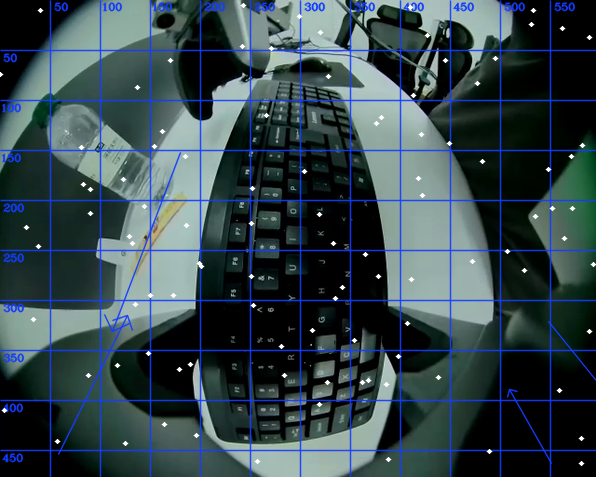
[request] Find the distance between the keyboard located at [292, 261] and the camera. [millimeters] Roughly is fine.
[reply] 103 millimetres
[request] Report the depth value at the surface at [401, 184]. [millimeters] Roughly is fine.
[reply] 135 millimetres
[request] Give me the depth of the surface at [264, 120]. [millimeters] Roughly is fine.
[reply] 125 millimetres
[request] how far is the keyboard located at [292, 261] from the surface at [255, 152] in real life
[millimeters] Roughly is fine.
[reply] 104 millimetres
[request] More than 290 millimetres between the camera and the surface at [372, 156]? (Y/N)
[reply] N
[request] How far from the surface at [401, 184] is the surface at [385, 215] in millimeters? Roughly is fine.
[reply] 51 millimetres
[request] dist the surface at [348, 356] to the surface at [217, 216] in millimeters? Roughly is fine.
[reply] 154 millimetres
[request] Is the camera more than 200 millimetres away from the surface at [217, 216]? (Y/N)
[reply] N
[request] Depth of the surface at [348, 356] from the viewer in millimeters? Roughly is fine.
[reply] 91 millimetres
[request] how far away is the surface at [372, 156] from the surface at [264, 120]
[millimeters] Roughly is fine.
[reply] 133 millimetres
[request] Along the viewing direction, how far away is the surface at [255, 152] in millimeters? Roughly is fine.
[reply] 115 millimetres
